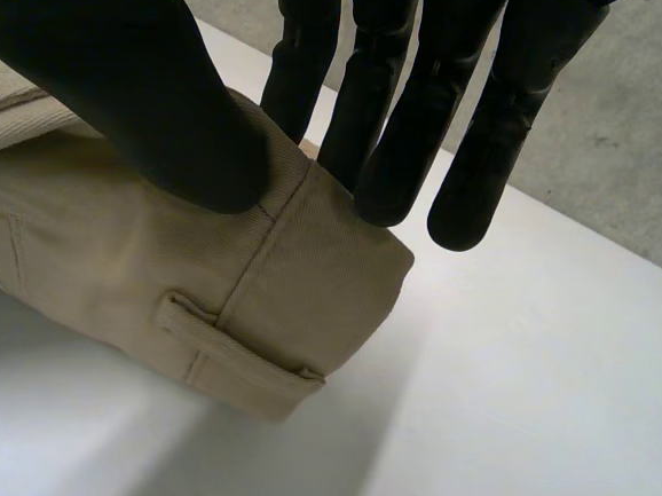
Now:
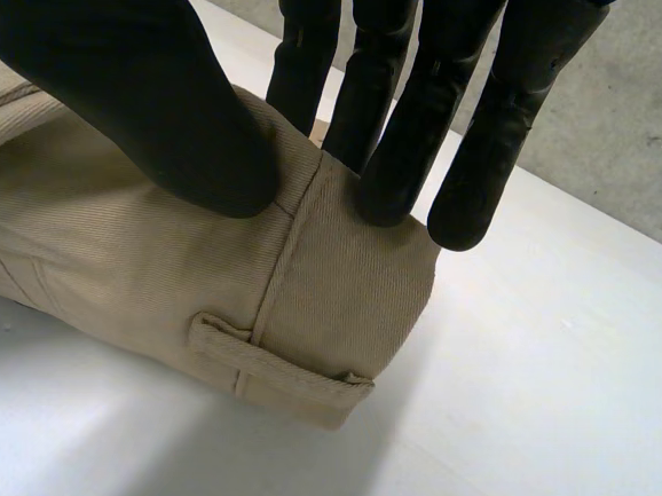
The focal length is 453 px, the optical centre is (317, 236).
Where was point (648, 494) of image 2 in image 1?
[576, 486]
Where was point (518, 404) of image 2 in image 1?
[457, 407]
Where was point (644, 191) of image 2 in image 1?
[594, 190]
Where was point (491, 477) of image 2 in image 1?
[426, 479]
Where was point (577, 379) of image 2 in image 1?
[517, 379]
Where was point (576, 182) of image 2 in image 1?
[531, 182]
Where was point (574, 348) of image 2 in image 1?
[516, 348]
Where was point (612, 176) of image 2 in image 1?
[564, 176]
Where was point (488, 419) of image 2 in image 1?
[426, 423]
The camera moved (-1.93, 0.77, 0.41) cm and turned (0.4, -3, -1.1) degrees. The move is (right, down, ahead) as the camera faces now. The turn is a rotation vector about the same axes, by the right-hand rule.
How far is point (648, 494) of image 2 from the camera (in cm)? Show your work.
Same point in image 1: (576, 486)
Lens distortion: small
Without the rotation = (576, 486) rotated by (-0.4, 3, 1.1) degrees = (604, 504)
Shift in x = 604 - 648 = -44 px
Pixels from centre = 604 - 317 = 287 px
Depth = (focal length × move right - pixels from centre × move ahead) / shift = (453 × (-1.93) - 287 × 0.41) / (-44) = (-874.29 - 117.67) / (-44) = -991.96 / (-44) = 22.5 cm
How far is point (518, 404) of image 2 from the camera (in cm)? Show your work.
Same point in image 1: (457, 407)
Lens distortion: small
Without the rotation = (457, 407) rotated by (-0.4, 3, 1.1) degrees = (480, 417)
Shift in x = 480 - 518 = -38 px
Pixels from centre = 480 - 317 = 163 px
Depth = (focal length × move right - pixels from centre × move ahead) / shift = (453 × (-1.93) - 163 × 0.41) / (-38) = (-874.29 - 66.83) / (-38) = -941.12 / (-38) = 24.8 cm
